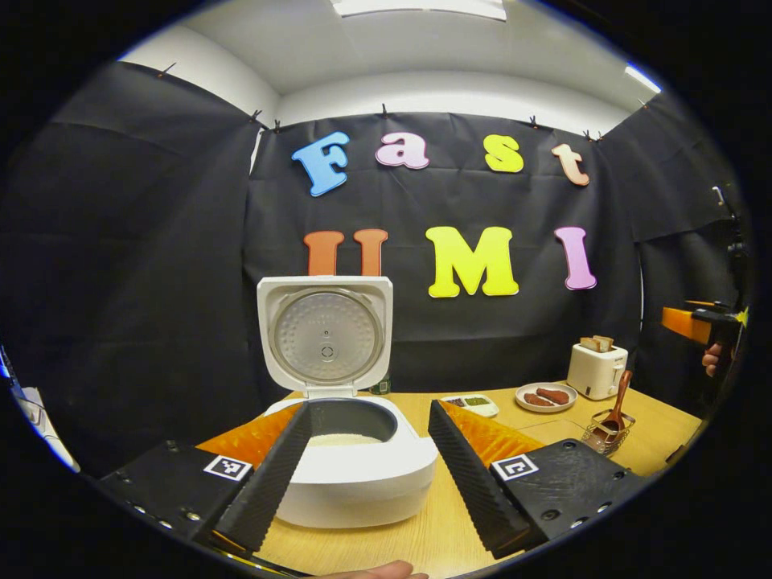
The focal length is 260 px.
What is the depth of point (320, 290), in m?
0.393
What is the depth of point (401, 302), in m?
0.862
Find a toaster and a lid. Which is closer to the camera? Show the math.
Toaster: at (585, 363), depth ≈ 52.2 cm
Lid: at (325, 312), depth ≈ 40.6 cm
Compare the depths: 40.6 < 52.2
Closer: lid
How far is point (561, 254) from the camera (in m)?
0.780
